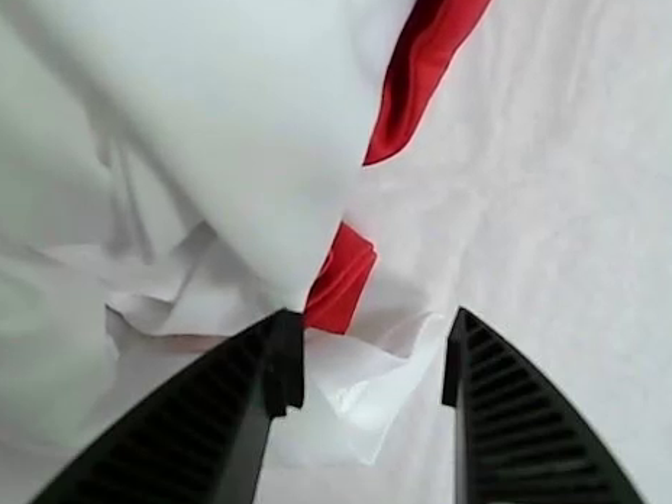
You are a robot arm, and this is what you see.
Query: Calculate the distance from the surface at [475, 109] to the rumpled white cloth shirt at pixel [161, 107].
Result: approximately 87 millimeters
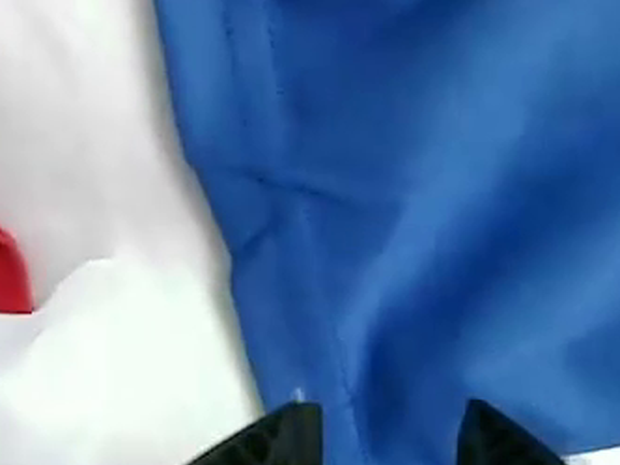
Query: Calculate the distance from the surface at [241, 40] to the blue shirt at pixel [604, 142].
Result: approximately 76 millimeters
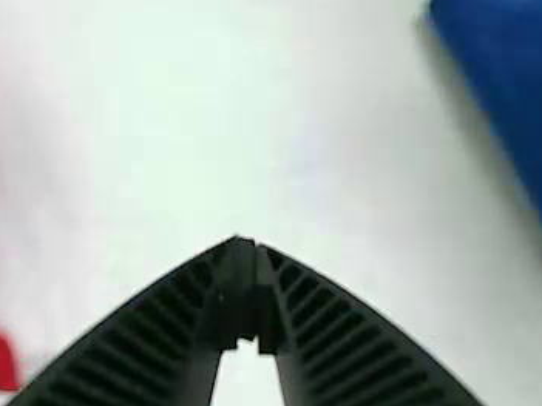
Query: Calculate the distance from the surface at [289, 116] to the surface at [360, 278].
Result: approximately 70 millimeters
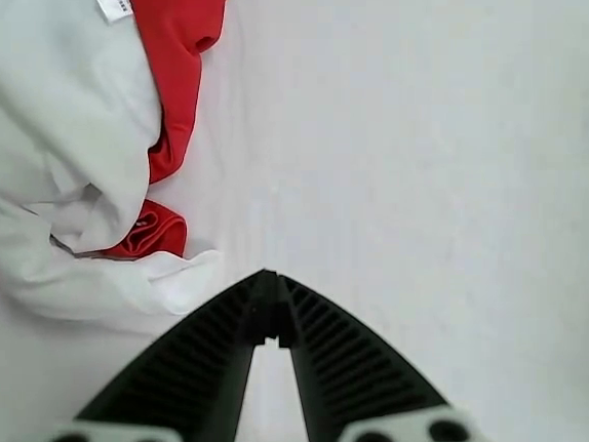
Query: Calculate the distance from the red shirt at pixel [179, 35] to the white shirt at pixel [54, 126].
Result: approximately 74 millimeters
